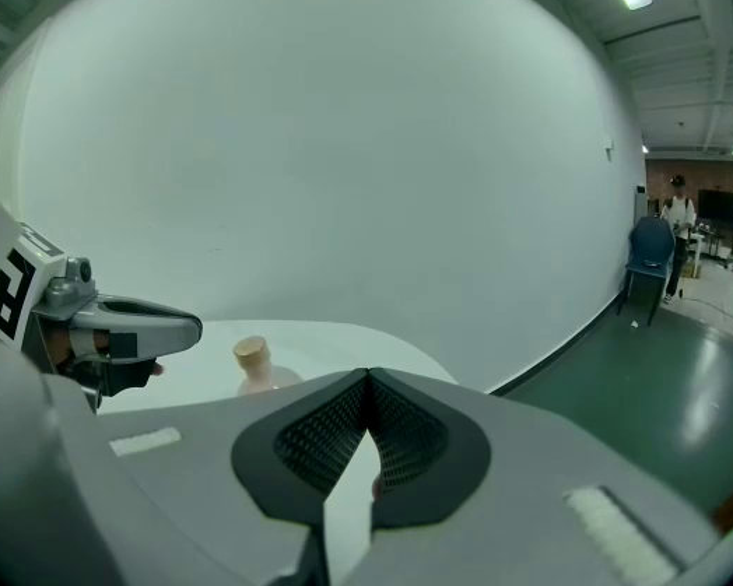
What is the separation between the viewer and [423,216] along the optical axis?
0.526m

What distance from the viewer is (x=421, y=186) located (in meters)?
0.500

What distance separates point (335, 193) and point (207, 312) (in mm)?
423

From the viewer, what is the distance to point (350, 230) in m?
0.490

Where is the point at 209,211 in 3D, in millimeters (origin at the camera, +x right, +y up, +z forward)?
(-356, 174, 394)

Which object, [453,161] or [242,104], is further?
[453,161]

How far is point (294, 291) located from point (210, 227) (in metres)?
0.247

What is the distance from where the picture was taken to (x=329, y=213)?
1.527 ft

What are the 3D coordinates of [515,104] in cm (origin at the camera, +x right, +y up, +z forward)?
(52.9, 65.5, 47.9)

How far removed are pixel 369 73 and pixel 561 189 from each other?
34.73 inches

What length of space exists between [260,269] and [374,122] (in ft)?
1.469

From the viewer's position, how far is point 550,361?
3.063ft

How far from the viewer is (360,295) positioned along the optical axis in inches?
21.49

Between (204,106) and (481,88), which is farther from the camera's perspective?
(481,88)

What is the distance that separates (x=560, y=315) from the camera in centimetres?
87.5

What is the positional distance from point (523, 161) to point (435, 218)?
17.56 inches

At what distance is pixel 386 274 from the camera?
54.9 cm

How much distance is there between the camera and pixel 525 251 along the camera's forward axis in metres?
0.668

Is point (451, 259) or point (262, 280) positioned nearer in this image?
point (262, 280)

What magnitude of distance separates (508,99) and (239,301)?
1047mm

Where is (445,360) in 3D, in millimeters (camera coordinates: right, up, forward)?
(270, -236, 698)
